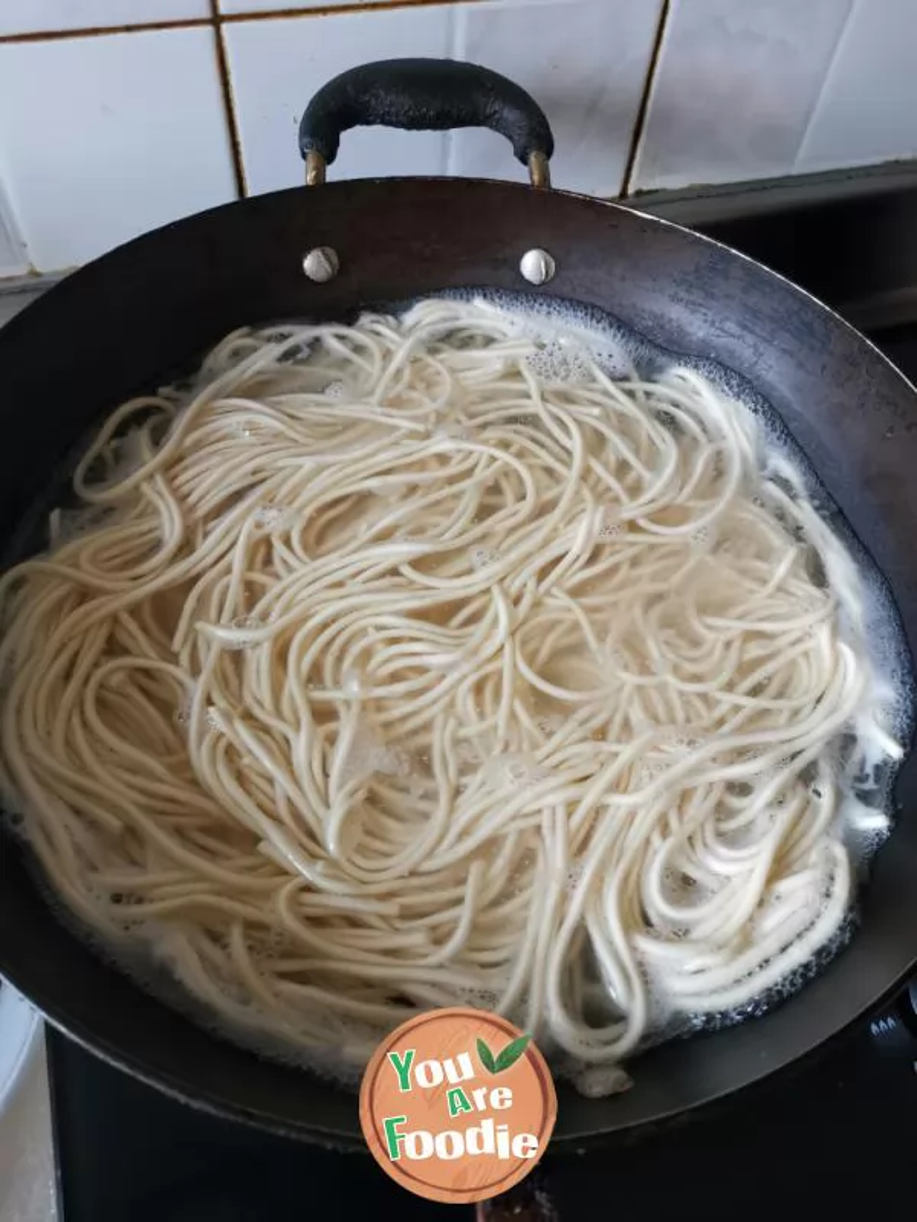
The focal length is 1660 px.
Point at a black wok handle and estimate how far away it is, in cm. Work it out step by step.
Pixel: (422, 109)
Endpoints: (306, 109), (541, 112)
Size in pixels = √((541 − 306)² + (112 − 109)²) = 235 px
Real size ≈ 9.8 cm
Distance from the camera = focal length × real size ÷ size in pixels = 1660 × 9.8 ÷ 235 = 69.2 cm
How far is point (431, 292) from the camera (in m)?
0.78
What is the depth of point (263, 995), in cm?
60.0
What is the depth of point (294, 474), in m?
0.74
